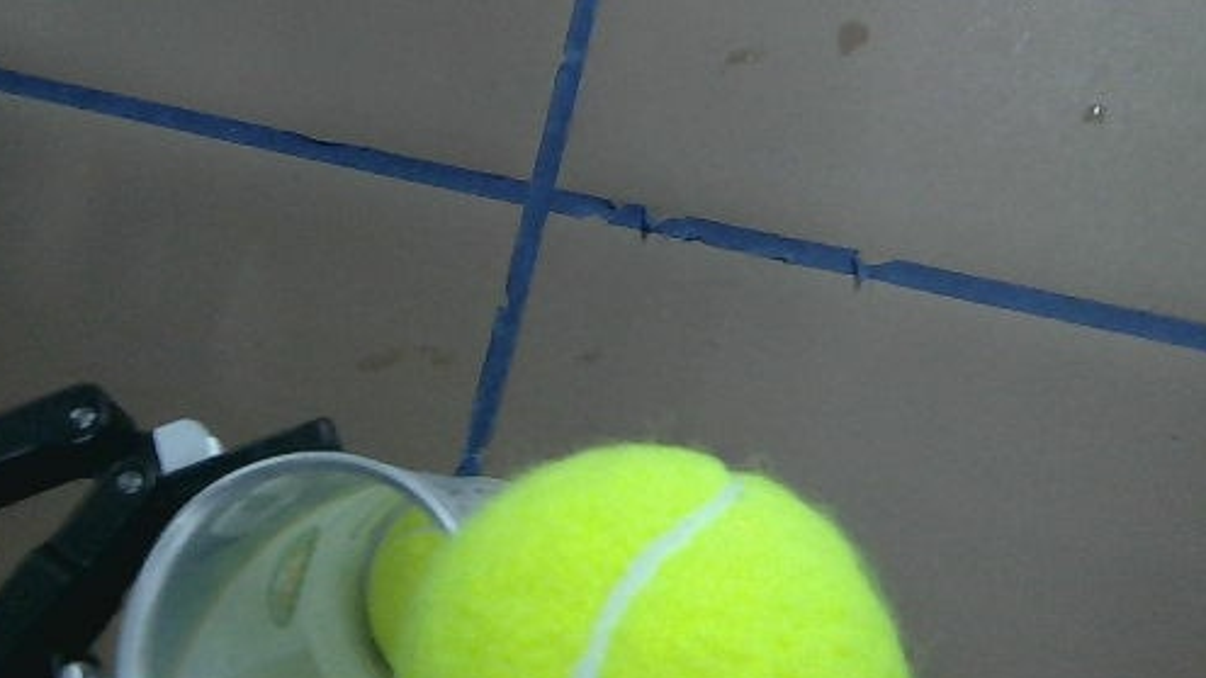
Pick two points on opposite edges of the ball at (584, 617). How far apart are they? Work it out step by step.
Physical span ≈ 6.3 cm
Edge pixels: (404, 617), (891, 617)
Span in the image = 891 - 404 = 487 px
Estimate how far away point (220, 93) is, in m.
0.481
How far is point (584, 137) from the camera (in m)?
0.454
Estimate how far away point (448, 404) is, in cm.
43.4
